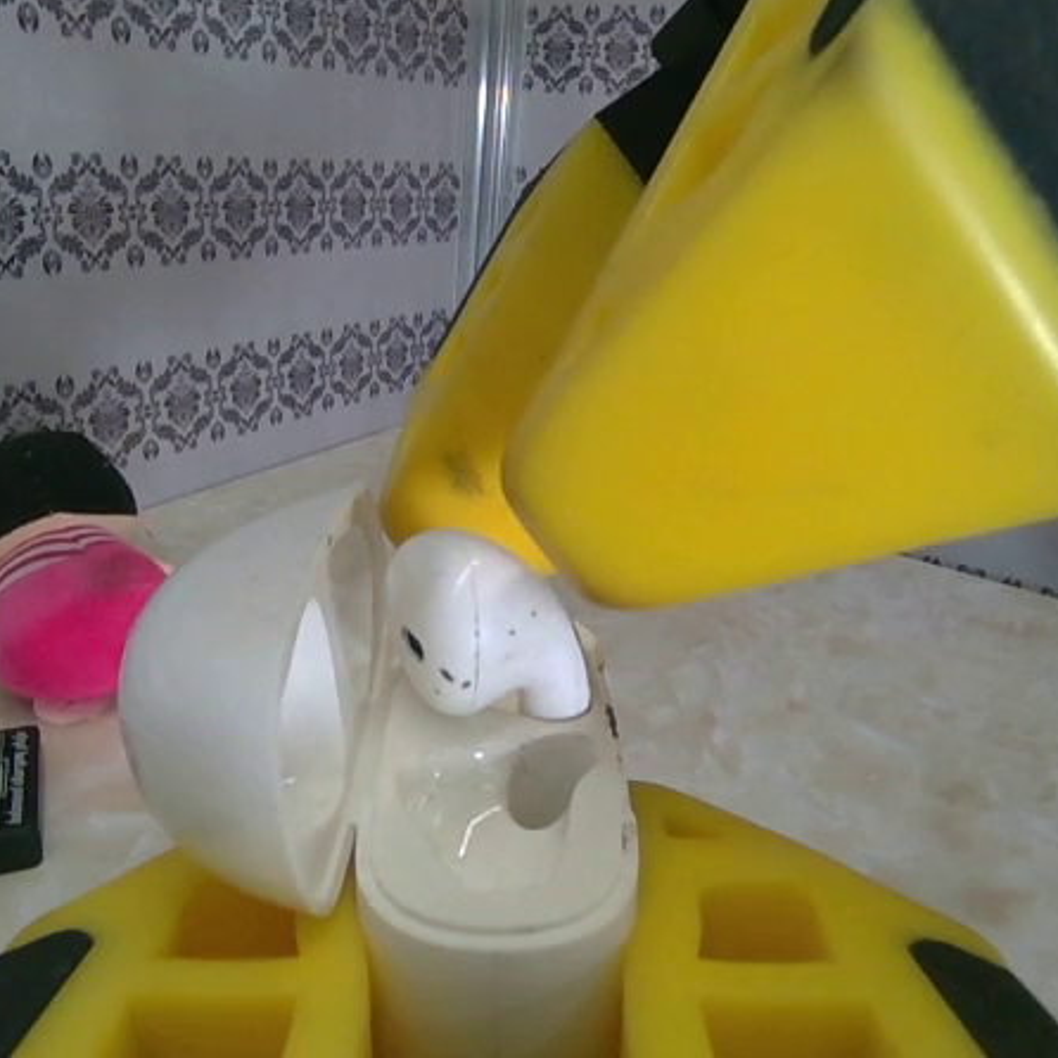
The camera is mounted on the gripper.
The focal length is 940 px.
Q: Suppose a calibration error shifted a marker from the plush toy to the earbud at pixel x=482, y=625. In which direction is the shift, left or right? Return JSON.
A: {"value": "right"}
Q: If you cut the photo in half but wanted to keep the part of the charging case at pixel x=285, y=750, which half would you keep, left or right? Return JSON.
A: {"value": "left"}
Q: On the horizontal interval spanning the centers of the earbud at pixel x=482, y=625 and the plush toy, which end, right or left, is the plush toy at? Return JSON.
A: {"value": "left"}
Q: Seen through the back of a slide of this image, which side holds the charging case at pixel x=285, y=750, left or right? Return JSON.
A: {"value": "right"}
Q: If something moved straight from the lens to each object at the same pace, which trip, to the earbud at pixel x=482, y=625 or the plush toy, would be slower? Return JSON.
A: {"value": "the plush toy"}
